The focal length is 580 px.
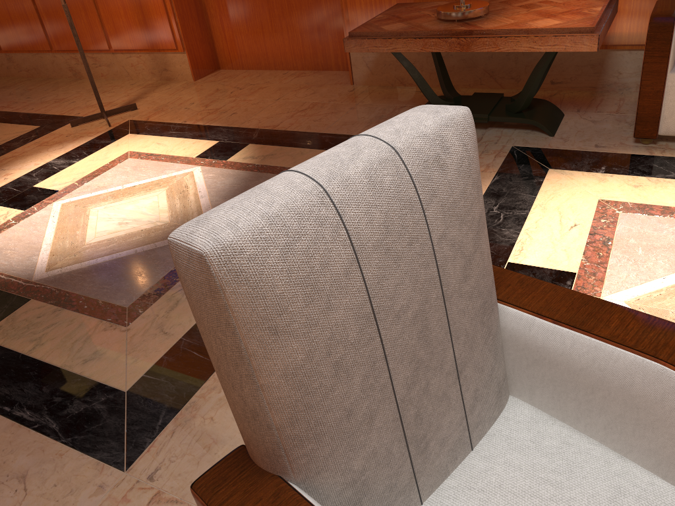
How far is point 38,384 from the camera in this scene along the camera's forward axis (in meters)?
1.97

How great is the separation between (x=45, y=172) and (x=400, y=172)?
11.1 ft

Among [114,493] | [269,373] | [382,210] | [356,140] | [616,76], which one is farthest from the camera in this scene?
[616,76]

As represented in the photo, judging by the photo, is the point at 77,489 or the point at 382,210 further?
the point at 77,489

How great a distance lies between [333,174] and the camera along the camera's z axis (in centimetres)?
82

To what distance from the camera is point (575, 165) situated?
109 inches

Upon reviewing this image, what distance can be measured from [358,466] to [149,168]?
2900mm

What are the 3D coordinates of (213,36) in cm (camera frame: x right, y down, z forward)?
(-107, -168, 507)

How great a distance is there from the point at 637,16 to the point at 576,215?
152 centimetres

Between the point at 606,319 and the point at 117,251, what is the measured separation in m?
2.21

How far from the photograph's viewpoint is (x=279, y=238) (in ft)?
2.44

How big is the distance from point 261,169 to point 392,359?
2.45 m

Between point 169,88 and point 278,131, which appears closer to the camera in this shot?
point 278,131

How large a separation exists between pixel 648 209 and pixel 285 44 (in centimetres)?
327

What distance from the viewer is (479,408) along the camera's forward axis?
1.08 meters

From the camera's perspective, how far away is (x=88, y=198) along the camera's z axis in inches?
127

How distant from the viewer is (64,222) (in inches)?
118

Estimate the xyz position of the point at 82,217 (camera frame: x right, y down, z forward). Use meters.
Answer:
(-1.32, -0.06, 3.02)

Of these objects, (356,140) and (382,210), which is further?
(356,140)

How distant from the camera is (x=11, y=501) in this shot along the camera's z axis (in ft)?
5.18

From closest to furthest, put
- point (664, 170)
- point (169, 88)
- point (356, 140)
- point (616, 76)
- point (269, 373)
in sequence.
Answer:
point (269, 373)
point (356, 140)
point (664, 170)
point (616, 76)
point (169, 88)

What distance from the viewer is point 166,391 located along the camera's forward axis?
6.09 ft

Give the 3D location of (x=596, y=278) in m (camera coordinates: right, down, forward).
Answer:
(0.90, 0.17, 2.04)
